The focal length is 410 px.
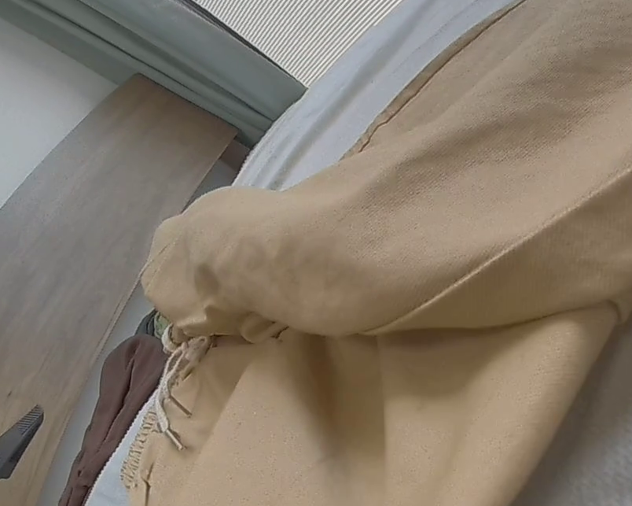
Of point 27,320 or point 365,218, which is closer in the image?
point 365,218

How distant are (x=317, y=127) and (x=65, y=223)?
0.762 m

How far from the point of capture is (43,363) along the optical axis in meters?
0.791

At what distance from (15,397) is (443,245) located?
3.164 feet

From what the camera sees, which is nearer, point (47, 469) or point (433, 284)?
point (433, 284)

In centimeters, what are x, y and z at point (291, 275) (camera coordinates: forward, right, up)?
(10.5, -0.6, -0.6)

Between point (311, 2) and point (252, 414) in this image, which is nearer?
point (252, 414)

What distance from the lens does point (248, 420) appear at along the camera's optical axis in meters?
0.131

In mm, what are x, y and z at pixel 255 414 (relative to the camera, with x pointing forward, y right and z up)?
(132, -22, -54)

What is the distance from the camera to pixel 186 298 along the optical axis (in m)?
0.217

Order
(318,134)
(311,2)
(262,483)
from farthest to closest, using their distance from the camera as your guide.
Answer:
(311,2) → (318,134) → (262,483)

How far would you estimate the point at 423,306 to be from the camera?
0.077 m

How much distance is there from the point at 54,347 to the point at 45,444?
0.206 meters

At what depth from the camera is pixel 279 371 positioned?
0.146 m

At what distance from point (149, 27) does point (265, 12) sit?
32.9 centimetres

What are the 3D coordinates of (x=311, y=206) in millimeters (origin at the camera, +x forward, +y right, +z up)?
(104, -1, 12)

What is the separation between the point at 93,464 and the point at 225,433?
334mm

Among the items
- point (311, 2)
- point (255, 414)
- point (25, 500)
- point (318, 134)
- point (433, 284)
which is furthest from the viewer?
point (311, 2)

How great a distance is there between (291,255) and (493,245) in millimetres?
50

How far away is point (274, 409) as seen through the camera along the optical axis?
0.423ft

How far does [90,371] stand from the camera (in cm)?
83.2

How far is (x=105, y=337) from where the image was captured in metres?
0.890

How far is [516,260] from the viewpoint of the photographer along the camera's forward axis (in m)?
0.069
